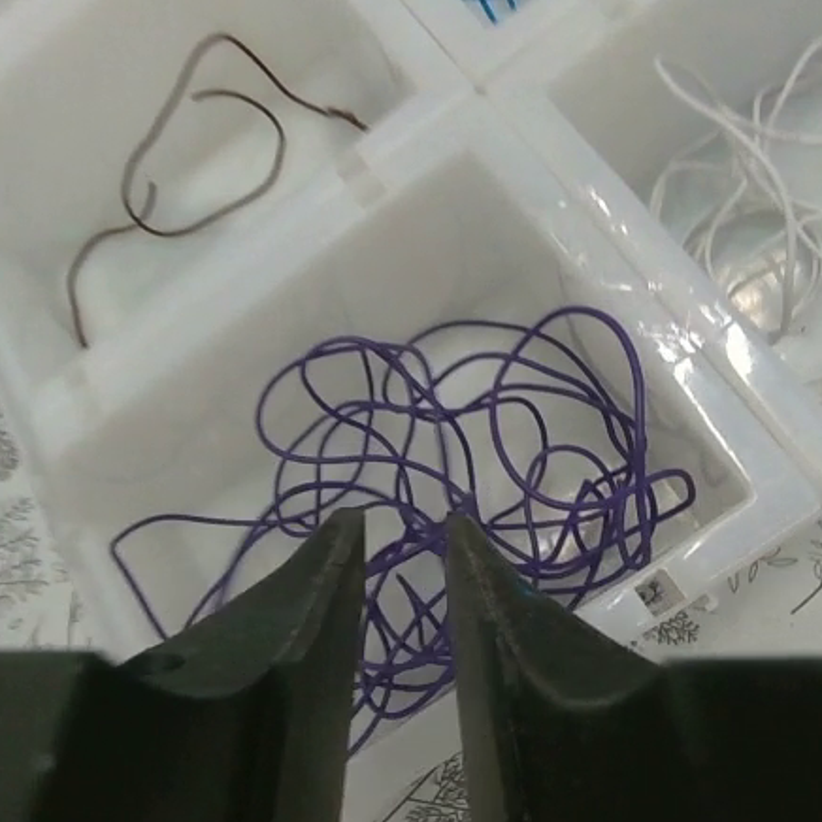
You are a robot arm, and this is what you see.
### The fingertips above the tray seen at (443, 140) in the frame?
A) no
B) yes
A) no

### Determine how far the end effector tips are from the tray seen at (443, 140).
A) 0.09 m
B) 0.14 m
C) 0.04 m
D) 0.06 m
A) 0.09 m

